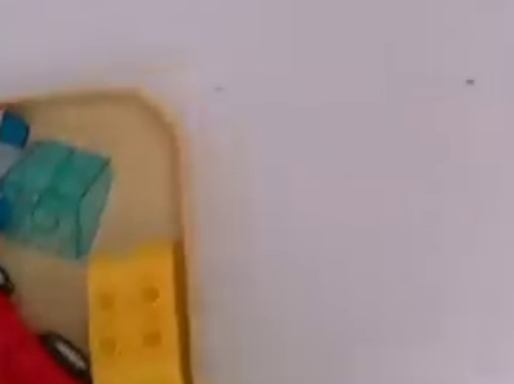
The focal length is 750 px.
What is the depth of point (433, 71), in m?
0.312
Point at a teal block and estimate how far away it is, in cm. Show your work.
Pixel: (56, 189)
Endpoints: (35, 248), (69, 147)
Size in pixels = √((69 - 35)² + (248 - 147)²) = 107 px
Real size ≈ 4.3 cm
Depth = focal length × real size / size in pixels = 750 × 4.3 / 107 = 30.1 cm
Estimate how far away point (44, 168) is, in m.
0.297
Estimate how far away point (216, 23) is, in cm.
32.2
